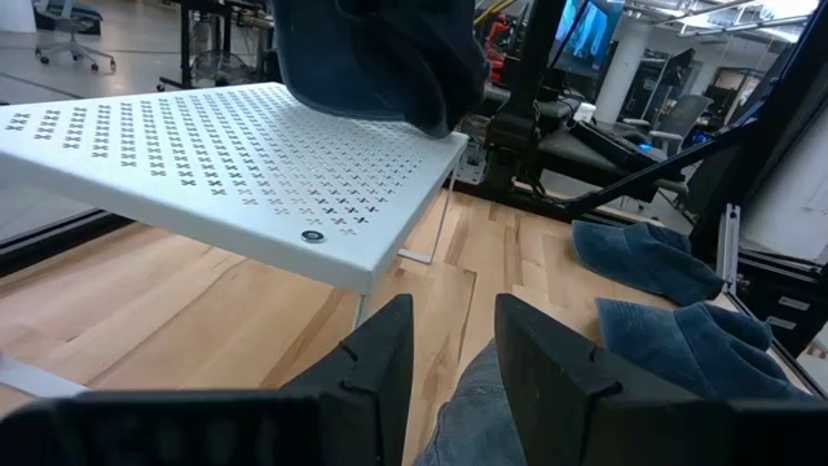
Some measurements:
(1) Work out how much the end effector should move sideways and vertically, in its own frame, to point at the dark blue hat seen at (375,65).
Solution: left by 4.1 centimeters; up by 6.9 centimeters
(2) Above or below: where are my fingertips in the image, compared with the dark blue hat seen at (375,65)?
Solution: below
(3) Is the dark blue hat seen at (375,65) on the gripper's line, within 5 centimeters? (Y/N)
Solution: N
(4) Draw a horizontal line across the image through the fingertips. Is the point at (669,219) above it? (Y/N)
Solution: Y
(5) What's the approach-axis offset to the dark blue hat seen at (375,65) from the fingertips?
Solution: 23.1 centimeters
